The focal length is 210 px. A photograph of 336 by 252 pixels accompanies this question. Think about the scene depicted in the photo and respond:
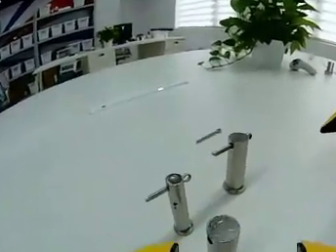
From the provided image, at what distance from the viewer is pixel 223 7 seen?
2.936 metres

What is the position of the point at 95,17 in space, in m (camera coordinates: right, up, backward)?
(-1.982, 2.674, -4.459)

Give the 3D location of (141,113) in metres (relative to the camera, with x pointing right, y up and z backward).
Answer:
(-0.056, 0.026, -0.429)

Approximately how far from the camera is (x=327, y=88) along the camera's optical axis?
0.547 m

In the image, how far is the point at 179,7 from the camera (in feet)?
12.556

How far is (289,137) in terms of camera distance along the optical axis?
11.51 inches

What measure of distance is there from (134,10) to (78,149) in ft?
18.577

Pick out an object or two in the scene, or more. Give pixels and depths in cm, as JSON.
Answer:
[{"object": "short bare silver metal pin", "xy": [224, 248], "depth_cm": 9.9}]

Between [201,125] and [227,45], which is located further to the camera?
[227,45]

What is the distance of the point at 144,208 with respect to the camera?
0.207 m

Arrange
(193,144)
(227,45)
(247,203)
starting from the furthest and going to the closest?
(227,45)
(193,144)
(247,203)

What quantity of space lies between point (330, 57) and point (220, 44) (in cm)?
179.2

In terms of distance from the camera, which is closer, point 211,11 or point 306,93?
point 306,93

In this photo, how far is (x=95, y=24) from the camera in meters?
4.530

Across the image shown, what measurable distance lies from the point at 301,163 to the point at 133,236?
22.8cm

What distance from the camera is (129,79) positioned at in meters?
0.720

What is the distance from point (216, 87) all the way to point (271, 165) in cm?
34.6

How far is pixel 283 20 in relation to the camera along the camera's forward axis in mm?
645
